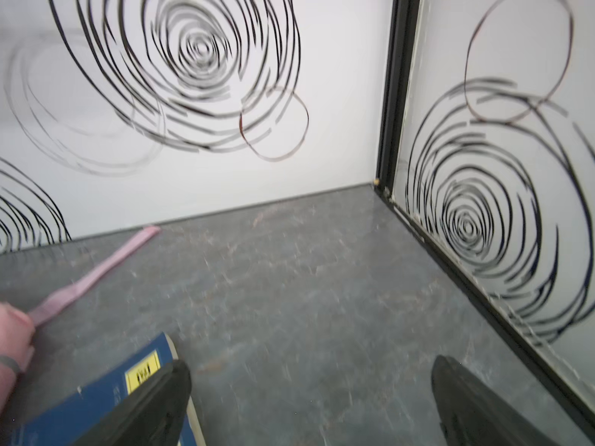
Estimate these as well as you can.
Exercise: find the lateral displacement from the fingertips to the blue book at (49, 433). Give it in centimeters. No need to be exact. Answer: left by 21 centimeters
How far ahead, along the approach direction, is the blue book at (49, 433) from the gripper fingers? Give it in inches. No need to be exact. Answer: 2 inches
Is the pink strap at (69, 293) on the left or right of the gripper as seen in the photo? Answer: left
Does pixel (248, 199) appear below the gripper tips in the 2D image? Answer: no
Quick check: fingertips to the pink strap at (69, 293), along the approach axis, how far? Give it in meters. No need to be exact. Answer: 0.20 meters
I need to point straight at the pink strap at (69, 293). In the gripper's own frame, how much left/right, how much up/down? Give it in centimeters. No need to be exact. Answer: left by 32 centimeters and down by 14 centimeters
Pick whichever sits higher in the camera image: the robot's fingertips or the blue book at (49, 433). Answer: the robot's fingertips
